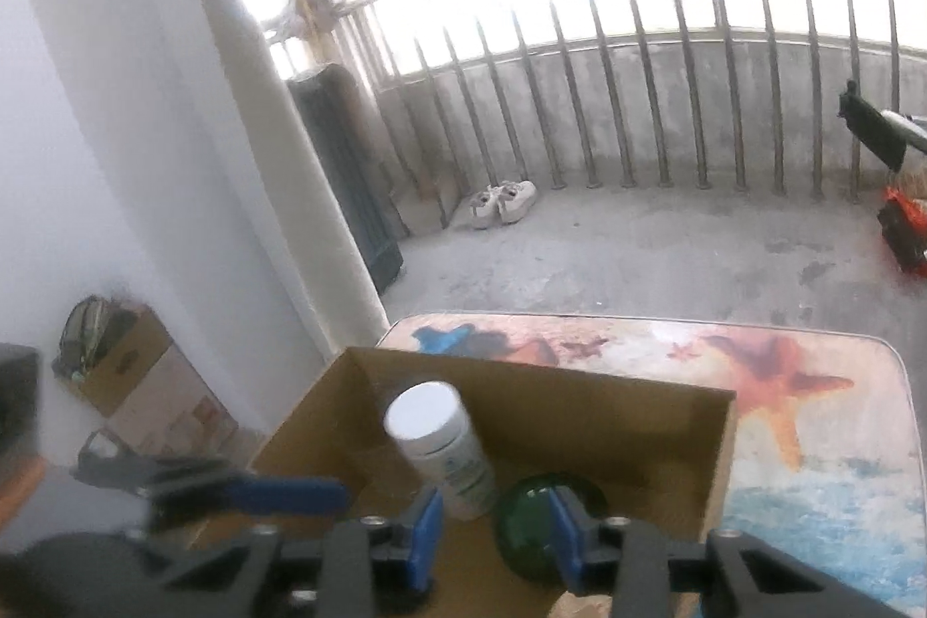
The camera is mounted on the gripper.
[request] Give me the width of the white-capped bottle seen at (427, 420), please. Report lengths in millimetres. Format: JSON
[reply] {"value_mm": 49}
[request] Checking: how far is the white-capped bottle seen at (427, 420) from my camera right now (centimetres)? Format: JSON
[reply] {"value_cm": 33.2}
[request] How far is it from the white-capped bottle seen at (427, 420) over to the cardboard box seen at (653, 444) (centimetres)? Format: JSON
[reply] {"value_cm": 15.4}
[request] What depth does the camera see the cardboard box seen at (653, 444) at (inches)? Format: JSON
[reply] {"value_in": 12.8}
